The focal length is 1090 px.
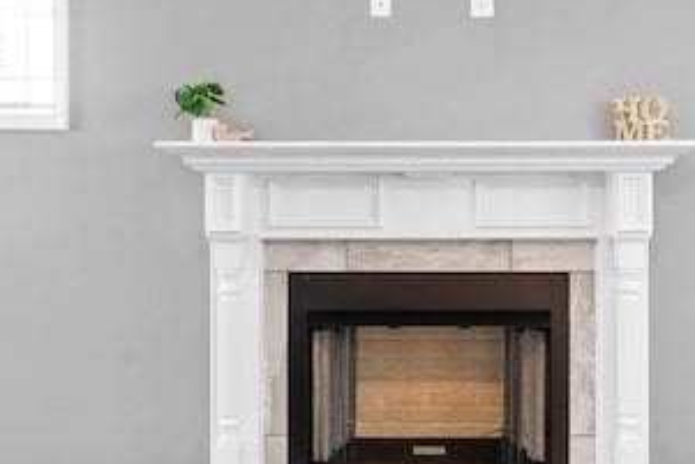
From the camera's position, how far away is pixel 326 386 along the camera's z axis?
3.84m

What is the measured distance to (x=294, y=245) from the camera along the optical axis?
12.4ft

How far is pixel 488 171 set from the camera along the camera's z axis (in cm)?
353

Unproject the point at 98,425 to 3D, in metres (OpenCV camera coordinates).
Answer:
(-0.86, 0.67, 3.92)

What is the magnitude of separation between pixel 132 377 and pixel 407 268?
103 cm

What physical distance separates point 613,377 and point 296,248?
1.15 metres

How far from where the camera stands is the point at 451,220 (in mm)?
3649

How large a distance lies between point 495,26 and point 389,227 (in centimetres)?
79

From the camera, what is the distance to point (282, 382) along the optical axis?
150 inches

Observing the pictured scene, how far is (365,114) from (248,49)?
468 millimetres

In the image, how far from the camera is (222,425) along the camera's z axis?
11.9 ft

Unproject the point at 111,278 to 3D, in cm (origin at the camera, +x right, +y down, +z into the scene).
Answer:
(-81, 16, 389)

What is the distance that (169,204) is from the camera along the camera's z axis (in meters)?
3.86

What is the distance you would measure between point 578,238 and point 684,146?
0.50m

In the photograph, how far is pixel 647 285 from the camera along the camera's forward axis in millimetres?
3606

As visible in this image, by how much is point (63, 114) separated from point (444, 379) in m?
1.62

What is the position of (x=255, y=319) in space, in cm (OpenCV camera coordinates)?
(-30, 29, 370)

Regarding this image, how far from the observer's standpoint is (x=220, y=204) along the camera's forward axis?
141 inches
